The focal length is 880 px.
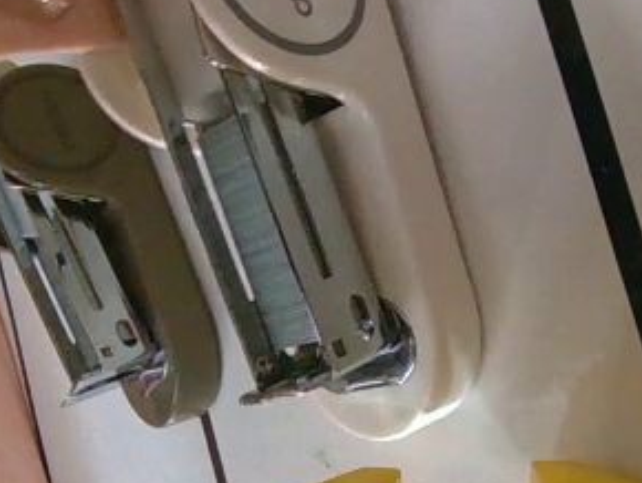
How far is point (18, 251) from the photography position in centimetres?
16.6

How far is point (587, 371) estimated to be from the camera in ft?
0.290

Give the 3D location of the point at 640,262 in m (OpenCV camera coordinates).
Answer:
(0.030, 0.002, 0.080)

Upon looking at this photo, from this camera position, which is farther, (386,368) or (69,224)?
(69,224)

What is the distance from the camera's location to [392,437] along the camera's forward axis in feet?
0.353

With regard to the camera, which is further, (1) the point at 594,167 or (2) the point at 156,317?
(2) the point at 156,317

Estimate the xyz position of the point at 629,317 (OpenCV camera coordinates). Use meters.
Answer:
(0.030, 0.008, 0.083)

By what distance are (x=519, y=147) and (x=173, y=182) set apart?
0.264ft

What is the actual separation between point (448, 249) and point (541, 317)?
1.4cm

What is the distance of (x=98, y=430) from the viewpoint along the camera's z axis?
0.208 m

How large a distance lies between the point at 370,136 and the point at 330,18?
1.4 cm

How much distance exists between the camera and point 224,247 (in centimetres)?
10.6

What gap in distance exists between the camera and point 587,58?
0.081 metres

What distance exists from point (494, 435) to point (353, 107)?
0.041m

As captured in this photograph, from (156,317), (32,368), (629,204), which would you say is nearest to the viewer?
(629,204)

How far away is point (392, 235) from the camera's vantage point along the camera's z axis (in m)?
0.097

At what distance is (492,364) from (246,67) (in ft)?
0.141

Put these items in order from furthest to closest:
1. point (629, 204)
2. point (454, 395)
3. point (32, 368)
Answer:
point (32, 368), point (454, 395), point (629, 204)

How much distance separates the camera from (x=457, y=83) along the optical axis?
3.80 inches

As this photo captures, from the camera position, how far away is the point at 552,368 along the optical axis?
92mm

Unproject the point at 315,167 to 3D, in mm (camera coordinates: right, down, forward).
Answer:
(0, -8, 98)

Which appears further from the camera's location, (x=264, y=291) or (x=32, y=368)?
(x=32, y=368)
